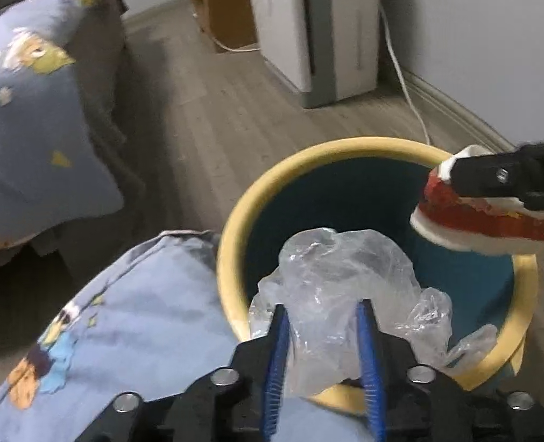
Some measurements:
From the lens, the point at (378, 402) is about 6.8 centimeters away.
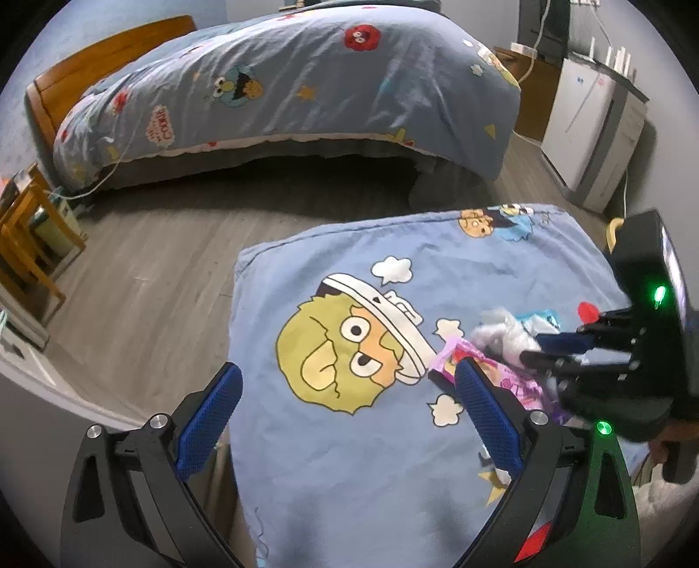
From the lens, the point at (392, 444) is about 19.2 centimeters away.
